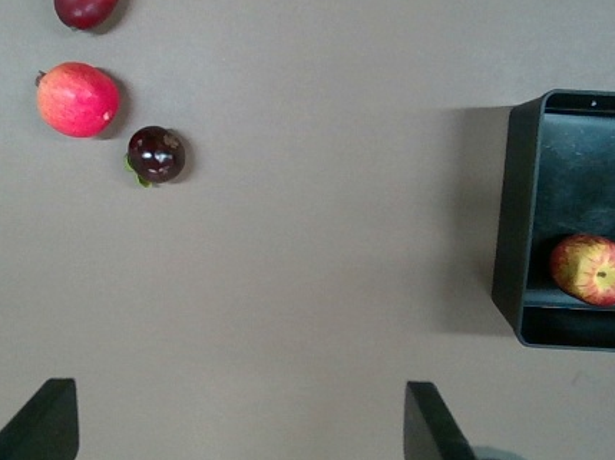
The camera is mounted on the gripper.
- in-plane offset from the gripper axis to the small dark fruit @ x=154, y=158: 11.5 cm to the left / 6.9 cm up.
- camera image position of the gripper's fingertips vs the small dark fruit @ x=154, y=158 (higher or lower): Lower.
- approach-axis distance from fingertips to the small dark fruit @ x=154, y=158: 41.3 cm.
